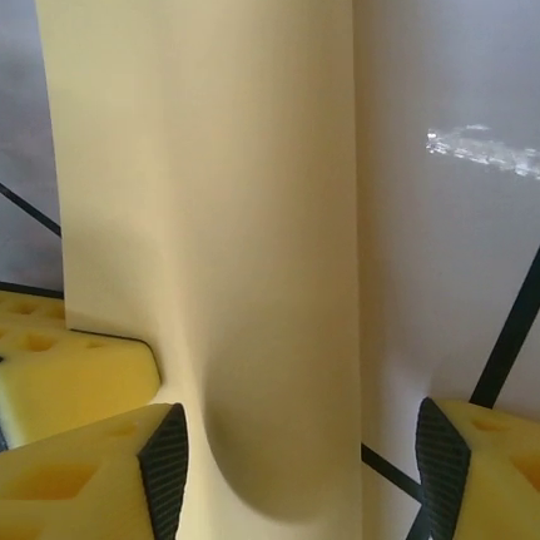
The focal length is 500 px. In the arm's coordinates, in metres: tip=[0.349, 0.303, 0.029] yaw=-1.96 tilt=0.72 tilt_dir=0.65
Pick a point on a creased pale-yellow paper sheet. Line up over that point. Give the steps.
Creased pale-yellow paper sheet: pixel (198, 58)
Spot straight below the gripper: (316, 418)
Error right in the picture: about -0.020 m
Error up in the picture: about 0.069 m
Picture right, in the arm's axes = (cos(yaw), sin(yaw)) = (cos(-1.96), sin(-1.96)) = (-0.379, -0.925)
Picture up, in the arm's axes = (-sin(yaw), cos(yaw)) = (0.925, -0.379)
Move = error right * picture right + error up * picture up = -0.020 * (-0.379, -0.925) + 0.069 * (0.925, -0.379) = (0.071, -0.008) m
Target = tip + move = (0.349, 0.303) + (0.071, -0.008) = (0.420, 0.295) m
Length of the move = sqrt(0.071^2 + (-0.008)^2) = 0.071 m
Lined up before the move (within 0.02 m)? 0.071 >= 0.02, so no
